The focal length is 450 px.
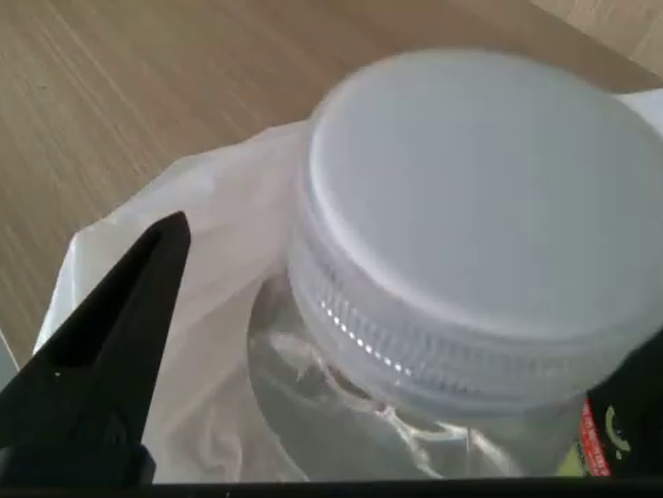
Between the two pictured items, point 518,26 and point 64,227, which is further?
point 518,26

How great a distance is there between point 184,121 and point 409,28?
0.202m

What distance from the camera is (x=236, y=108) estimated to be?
32.2 cm

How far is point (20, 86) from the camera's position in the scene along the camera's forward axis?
329mm

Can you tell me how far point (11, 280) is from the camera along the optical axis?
24.7 centimetres

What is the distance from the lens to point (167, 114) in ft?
1.040

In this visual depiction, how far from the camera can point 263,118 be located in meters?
0.317

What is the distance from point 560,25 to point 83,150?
38.7 cm

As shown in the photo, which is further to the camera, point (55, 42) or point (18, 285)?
point (55, 42)

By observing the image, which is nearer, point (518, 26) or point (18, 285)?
point (18, 285)

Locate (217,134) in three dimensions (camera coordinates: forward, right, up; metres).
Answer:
(0.308, -0.078, 0.079)

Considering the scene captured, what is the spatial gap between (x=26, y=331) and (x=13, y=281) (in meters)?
0.034

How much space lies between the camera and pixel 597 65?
1.139 feet

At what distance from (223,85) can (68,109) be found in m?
0.111

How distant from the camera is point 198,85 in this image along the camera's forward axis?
1.095 ft

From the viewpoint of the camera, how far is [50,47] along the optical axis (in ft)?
1.159

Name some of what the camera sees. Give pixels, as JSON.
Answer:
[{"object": "white-capped bottle", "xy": [503, 206]}]

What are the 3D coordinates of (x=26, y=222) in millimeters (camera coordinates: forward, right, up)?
(267, -184, 16)
